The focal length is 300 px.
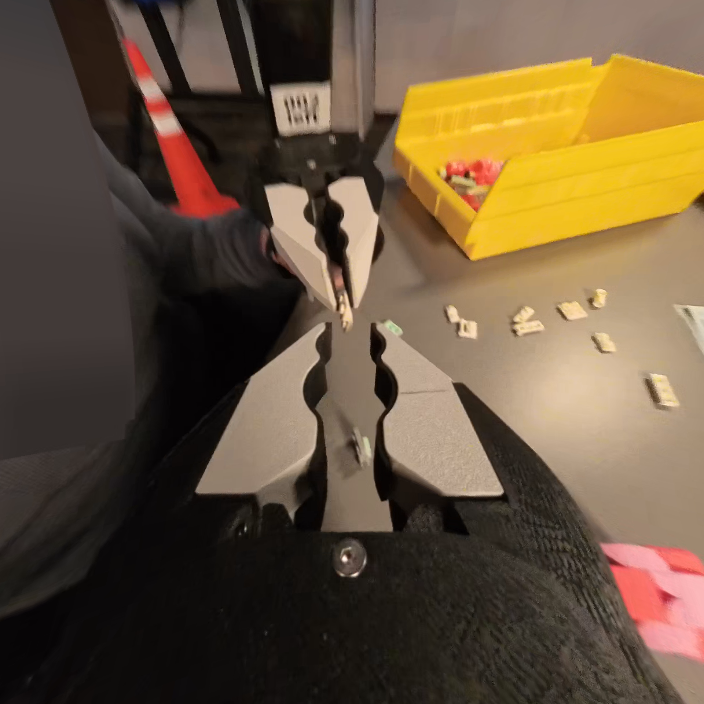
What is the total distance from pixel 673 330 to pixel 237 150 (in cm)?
271.4

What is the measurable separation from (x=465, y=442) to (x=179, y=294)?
376 mm

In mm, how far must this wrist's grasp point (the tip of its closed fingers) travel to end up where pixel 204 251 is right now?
251

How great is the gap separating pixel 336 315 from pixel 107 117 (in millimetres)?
3524

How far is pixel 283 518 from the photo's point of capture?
0.06 meters

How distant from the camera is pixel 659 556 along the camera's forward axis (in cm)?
12.1

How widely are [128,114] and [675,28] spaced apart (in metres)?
3.23

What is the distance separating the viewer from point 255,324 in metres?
0.37

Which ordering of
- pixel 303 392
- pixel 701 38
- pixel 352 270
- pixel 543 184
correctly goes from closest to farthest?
1. pixel 303 392
2. pixel 352 270
3. pixel 543 184
4. pixel 701 38

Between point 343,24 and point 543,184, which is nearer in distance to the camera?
point 543,184

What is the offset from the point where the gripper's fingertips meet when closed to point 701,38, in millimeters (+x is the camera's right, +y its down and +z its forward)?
(2107, -1877, 1627)

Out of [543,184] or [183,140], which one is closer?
[543,184]

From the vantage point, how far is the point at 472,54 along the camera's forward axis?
206.6 cm

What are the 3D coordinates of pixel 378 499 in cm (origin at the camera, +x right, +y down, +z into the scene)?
(1.6, 9.2, 18.4)

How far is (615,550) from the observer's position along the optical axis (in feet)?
0.41

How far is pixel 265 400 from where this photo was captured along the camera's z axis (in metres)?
0.09

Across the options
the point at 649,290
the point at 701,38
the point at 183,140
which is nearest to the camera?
the point at 649,290

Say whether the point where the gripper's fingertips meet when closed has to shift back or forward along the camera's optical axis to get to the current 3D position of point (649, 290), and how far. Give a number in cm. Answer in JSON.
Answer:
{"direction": "forward", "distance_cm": 11.9}

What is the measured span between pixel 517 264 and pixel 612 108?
29.2cm

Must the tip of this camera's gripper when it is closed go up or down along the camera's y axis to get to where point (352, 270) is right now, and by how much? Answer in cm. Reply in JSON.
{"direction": "up", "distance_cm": 2.8}

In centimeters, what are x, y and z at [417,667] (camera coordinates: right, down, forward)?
(0.9, 4.2, 3.9)

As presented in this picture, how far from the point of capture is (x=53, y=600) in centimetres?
24.3

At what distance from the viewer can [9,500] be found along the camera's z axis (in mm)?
166

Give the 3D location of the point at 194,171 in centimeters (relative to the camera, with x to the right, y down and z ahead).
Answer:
(-80.5, -92.3, 151.0)

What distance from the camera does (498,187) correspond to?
0.24 meters

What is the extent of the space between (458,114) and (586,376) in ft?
1.16

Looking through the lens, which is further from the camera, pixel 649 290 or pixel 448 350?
pixel 649 290
